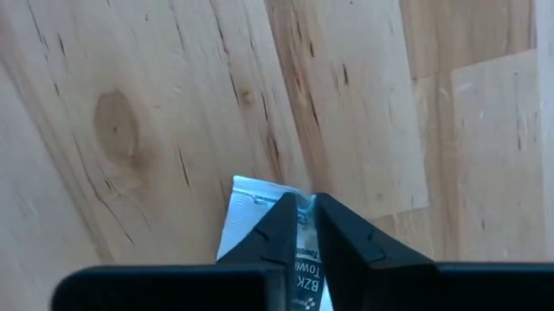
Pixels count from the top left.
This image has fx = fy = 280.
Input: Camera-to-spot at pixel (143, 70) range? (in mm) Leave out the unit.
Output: 95
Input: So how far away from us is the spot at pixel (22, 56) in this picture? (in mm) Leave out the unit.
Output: 93
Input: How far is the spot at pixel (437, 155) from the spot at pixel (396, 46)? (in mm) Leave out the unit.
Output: 43
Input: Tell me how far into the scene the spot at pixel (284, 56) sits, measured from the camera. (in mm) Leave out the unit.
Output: 95
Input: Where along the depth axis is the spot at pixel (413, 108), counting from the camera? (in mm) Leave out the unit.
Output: 99
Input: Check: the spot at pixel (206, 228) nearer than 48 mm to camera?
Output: no
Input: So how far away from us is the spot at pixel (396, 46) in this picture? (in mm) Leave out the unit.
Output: 94
